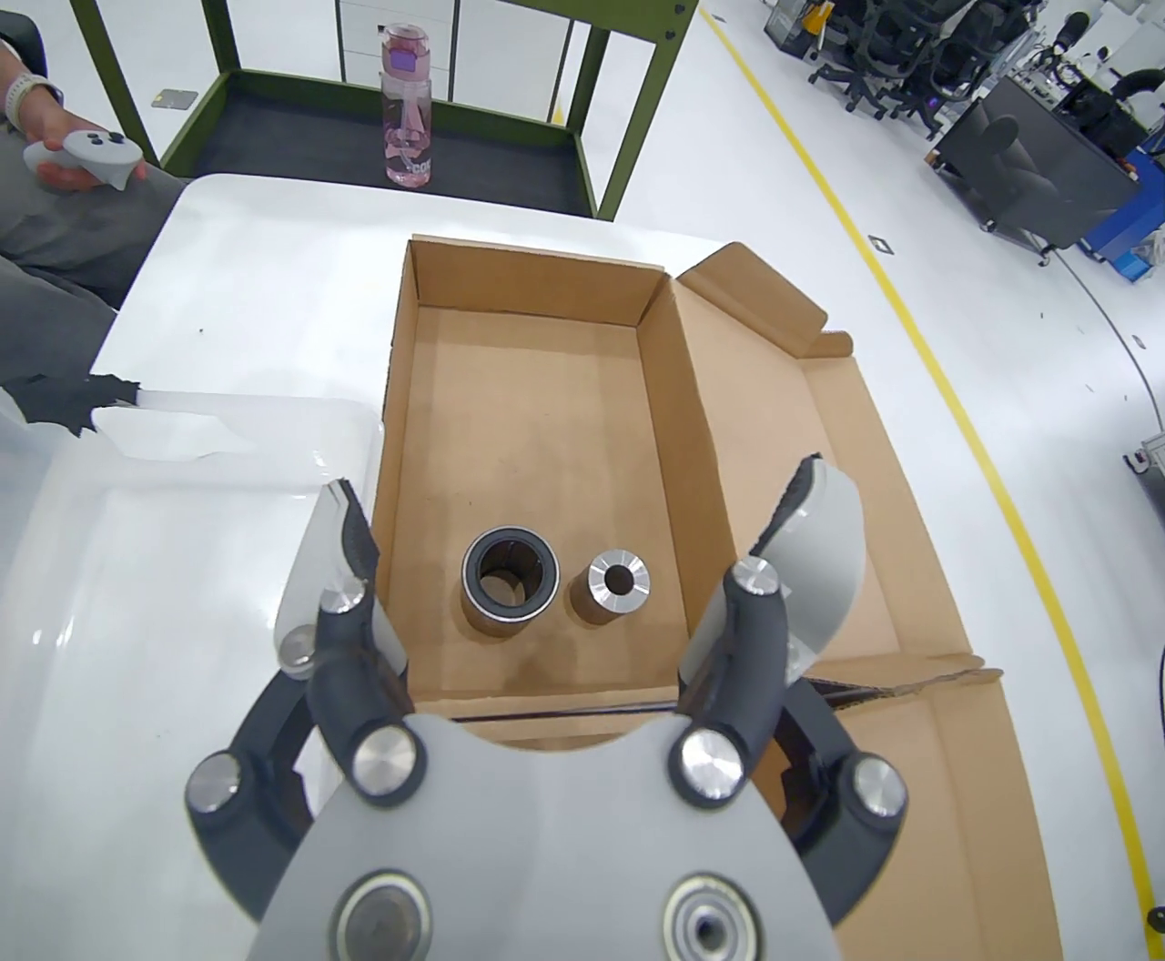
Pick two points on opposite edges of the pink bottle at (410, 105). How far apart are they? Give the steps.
Physical span ≈ 7.2 cm
Opposite edges: (383, 105), (430, 105)
Apparent span = 430 - 383 = 47 px
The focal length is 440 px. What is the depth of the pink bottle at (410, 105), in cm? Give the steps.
Depth = focal length · physical span / apparent span = 440 · 7.2 / 47 = 67.4 cm
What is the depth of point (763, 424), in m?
0.352
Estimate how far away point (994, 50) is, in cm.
253.7
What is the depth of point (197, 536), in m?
0.271
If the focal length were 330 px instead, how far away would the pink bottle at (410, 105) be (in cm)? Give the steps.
Depth = focal length · physical span / apparent span = 330 · 7.2 / 47 = 50.6 cm
